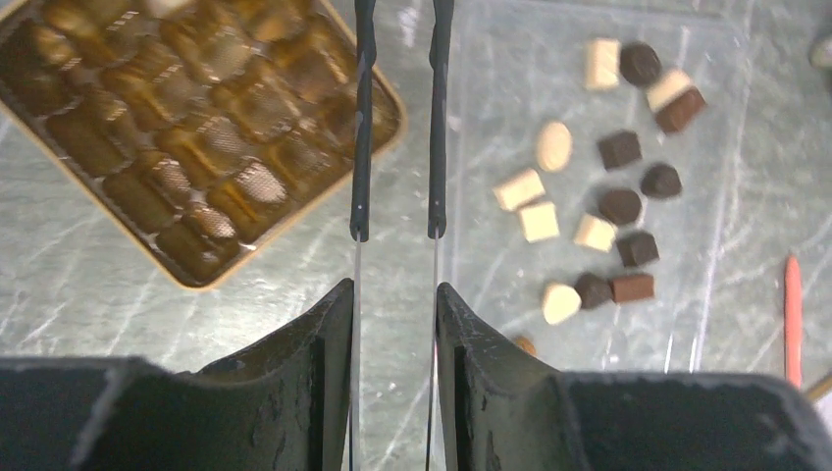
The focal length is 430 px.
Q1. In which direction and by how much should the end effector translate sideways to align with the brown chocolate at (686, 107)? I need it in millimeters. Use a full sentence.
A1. The TCP must translate sideways to align with the brown chocolate at (686, 107), by 221 mm to the right.

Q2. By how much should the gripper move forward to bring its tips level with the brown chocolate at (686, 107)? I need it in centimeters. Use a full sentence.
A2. Along the gripper's pointing direction, the brown chocolate at (686, 107) lies ahead of the fingertips by 21.5 cm.

